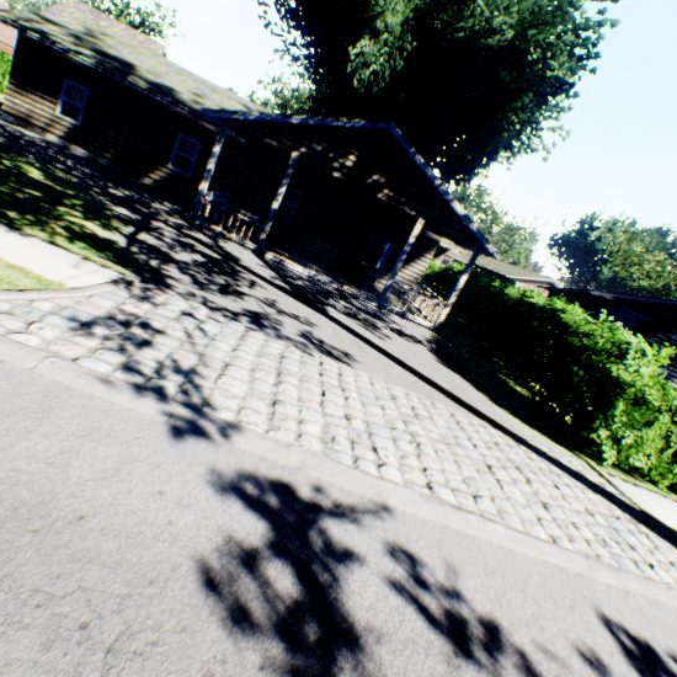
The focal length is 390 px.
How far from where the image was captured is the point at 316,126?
1302cm

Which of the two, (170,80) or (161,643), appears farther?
(170,80)

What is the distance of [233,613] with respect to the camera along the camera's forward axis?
2.58m

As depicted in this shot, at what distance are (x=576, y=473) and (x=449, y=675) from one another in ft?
20.7

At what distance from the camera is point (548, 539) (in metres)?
5.11

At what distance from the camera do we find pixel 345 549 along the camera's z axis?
347 centimetres

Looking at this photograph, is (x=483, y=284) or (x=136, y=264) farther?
(x=483, y=284)

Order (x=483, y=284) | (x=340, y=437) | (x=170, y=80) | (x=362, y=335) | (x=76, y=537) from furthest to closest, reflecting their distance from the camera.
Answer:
(x=483, y=284) > (x=170, y=80) > (x=362, y=335) > (x=340, y=437) > (x=76, y=537)

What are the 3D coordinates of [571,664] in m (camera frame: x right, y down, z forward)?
(1.98, 2.75, 3.46)

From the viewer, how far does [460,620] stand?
335 cm

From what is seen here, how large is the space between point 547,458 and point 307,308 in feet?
20.8

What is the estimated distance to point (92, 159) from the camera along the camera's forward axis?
1735 centimetres

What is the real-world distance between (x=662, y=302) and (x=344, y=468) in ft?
72.2

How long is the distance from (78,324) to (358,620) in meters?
4.35

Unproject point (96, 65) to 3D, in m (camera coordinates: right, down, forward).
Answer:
(-9.60, -10.84, 15.18)

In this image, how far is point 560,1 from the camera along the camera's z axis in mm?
16311

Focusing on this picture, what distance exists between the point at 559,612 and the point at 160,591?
375 cm

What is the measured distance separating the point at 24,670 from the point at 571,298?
33105 millimetres

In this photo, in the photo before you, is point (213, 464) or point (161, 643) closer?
point (161, 643)

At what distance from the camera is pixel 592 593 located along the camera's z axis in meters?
4.49

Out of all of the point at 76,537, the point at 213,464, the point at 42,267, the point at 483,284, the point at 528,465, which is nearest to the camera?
the point at 76,537

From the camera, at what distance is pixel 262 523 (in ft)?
10.9

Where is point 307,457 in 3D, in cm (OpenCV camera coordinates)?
(-34, 130, 440)
